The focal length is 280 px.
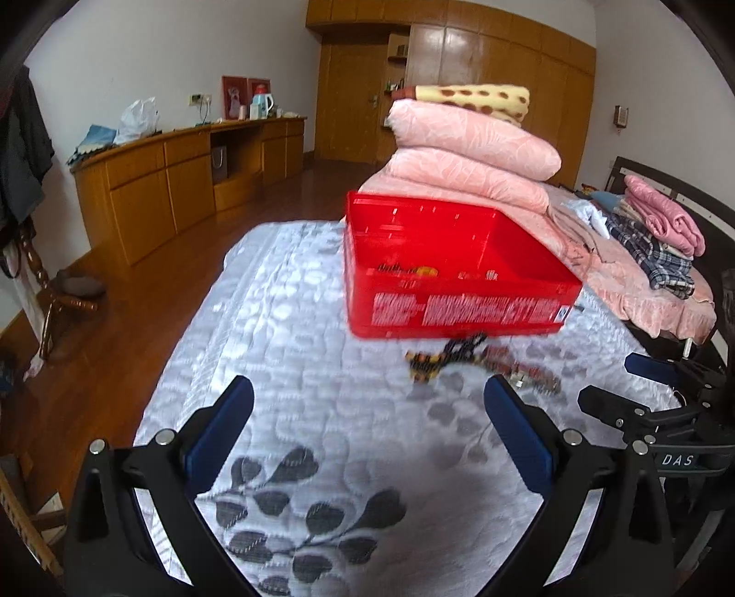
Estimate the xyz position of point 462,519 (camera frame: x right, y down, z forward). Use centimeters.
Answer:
(5.6, 13.2, 12.7)

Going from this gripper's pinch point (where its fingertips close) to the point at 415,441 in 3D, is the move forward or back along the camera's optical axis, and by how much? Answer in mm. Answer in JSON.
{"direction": "forward", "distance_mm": 42}

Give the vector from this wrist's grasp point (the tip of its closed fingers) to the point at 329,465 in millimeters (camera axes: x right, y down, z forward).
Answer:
(-25, 67, 23)

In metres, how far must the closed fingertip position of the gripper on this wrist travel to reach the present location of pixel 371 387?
0.083

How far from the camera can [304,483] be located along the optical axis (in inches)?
5.56

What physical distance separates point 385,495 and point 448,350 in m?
0.132

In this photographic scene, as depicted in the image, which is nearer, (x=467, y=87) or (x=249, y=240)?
(x=249, y=240)

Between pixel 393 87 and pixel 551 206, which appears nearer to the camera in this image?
pixel 551 206

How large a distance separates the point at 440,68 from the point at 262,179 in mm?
2410

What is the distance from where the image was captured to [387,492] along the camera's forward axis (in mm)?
142

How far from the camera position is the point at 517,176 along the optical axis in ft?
2.861

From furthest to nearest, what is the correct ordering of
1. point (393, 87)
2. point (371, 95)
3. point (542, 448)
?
point (371, 95)
point (393, 87)
point (542, 448)

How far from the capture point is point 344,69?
2967 millimetres

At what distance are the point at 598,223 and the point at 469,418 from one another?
120.5cm

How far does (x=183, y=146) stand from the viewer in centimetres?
115.4

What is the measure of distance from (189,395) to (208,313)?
99 mm

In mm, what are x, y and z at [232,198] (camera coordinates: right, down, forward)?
(-951, -714, 1698)

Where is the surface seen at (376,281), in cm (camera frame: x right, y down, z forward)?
(0.5, -1.5, 21.1)

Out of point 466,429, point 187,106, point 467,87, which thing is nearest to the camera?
point 466,429

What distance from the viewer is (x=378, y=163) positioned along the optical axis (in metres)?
3.663

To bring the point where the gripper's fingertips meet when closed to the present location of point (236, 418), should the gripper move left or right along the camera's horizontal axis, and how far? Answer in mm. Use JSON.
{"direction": "left", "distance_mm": 47}

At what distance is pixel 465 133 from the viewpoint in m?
0.805

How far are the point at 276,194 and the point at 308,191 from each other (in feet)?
0.929

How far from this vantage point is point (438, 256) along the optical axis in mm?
390

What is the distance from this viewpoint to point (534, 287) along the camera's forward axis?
9.05 inches

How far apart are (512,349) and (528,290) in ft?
0.204
